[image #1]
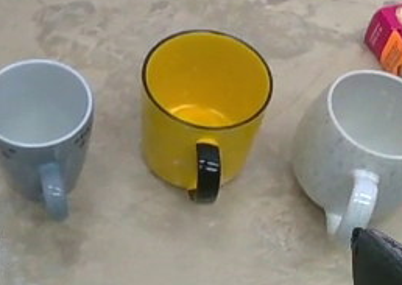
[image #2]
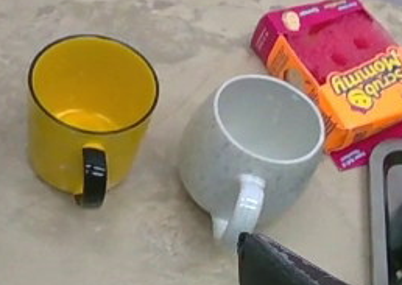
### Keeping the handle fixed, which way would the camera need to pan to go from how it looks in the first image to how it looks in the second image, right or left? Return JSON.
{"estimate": "right"}

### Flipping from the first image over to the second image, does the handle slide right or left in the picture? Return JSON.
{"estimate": "left"}

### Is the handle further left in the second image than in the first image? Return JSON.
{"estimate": "yes"}

